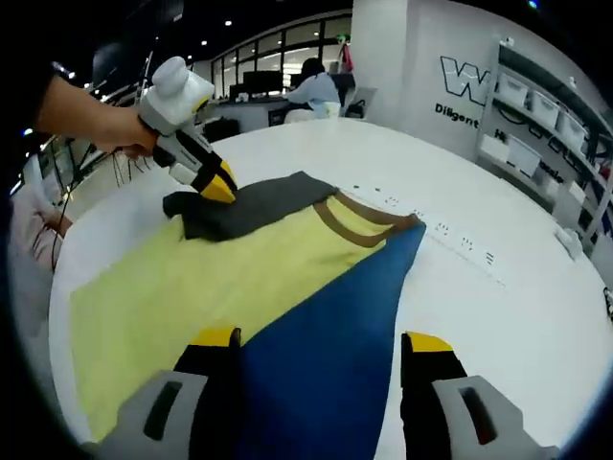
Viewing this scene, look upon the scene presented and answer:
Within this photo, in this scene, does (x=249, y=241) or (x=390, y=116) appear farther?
(x=390, y=116)

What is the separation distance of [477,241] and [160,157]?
0.424 m

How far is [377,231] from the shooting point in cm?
21.9

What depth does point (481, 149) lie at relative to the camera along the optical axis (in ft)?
3.762

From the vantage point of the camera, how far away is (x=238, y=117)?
1935 mm

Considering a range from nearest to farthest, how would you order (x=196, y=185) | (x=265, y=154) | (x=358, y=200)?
(x=196, y=185) → (x=358, y=200) → (x=265, y=154)

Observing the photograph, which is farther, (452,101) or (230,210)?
(452,101)

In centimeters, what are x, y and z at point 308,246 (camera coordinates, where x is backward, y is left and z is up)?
(-20.2, 0.9, -0.7)

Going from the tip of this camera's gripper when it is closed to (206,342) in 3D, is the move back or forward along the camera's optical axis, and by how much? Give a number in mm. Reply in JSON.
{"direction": "back", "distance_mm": 48}

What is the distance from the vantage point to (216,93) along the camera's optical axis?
13.524ft

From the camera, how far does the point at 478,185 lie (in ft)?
1.307

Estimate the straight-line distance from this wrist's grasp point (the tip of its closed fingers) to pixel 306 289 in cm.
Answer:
4.5

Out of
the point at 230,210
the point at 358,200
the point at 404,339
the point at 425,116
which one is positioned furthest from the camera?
the point at 425,116

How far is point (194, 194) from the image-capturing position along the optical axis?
0.808ft

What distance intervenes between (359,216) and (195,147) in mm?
227

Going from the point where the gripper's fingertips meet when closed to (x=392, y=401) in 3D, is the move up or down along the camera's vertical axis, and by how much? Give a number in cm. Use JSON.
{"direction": "down", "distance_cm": 5.6}

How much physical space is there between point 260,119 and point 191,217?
80.43 inches

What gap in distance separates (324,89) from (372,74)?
2.393ft

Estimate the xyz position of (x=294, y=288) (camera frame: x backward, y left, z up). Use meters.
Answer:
(-0.166, 0.020, -0.042)

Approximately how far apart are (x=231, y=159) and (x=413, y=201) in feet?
1.219

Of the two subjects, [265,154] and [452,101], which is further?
[452,101]

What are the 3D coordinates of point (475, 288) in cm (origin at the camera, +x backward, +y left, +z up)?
(-17.1, -17.5, -5.5)

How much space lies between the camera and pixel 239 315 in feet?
0.473

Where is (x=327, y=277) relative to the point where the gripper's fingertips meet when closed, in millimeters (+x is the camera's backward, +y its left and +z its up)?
(-48, 3, 22)

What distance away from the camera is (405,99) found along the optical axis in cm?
178.4

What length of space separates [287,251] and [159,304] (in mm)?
140

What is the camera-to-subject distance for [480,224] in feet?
0.861
